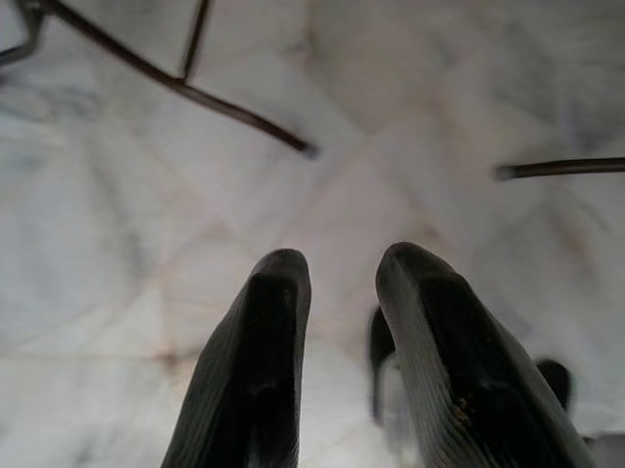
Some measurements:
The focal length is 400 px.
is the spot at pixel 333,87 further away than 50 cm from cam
Yes.
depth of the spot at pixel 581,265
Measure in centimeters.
75.6
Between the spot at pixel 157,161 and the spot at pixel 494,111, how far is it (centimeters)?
67.4
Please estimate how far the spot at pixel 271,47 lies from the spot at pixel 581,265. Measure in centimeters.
74.7
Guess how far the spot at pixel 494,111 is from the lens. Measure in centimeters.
79.6
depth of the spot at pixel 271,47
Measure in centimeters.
81.7
